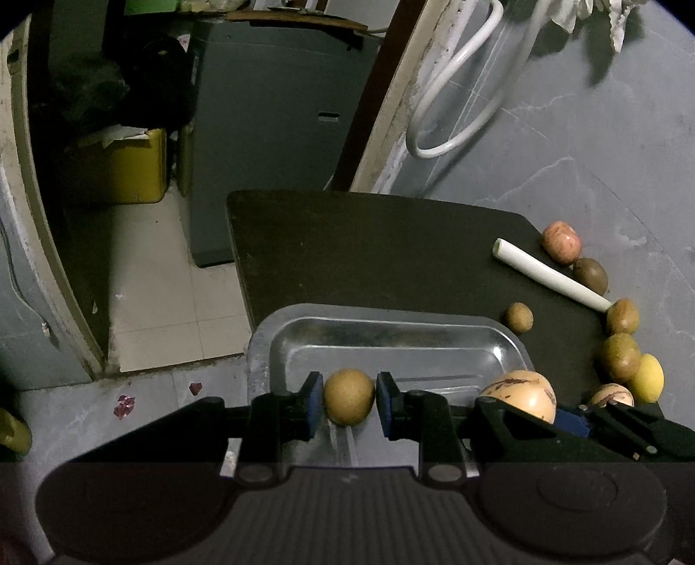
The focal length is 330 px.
Q1. How far does the spot at pixel <434, 450> lie from the point of view of this shot? Use inches.
A1. 2.8 inches

Q2. How far does the spot at pixel <207, 297> lie from the point of view of this shot? Use inches.
A2. 41.7 inches

Q3. How far does the spot at pixel <377, 179> lie from the point of view of this shot? Use inches.
A3. 26.3 inches

Q4. How far does the spot at pixel <215, 299> lie from the point of view of this shot? Use inches.
A4. 41.9 inches

Q5. How far does the spot at pixel <94, 186> lie from the point of view of this shot? Use inches.
A5. 39.6 inches

